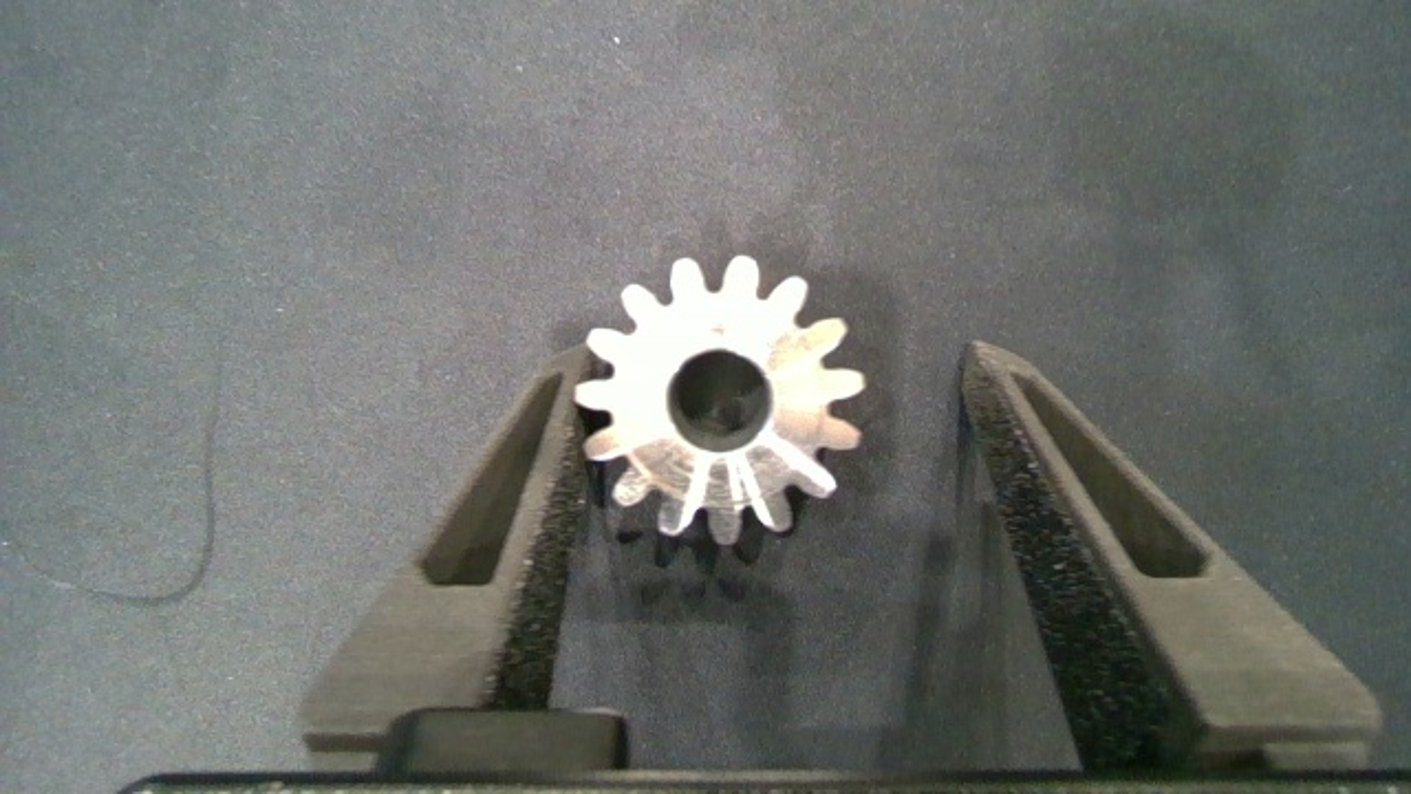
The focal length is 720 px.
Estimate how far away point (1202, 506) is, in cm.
13.0
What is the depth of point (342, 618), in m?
0.133
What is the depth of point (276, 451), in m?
0.131
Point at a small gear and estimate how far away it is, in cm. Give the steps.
Location: (741, 442)
Endpoints: (576, 400), (836, 400)
Apparent size = 836 - 576 = 260 px
Physical size ≈ 3.6 cm
Depth = focal length · physical size / apparent size = 720 · 3.6 / 260 = 10.0 cm
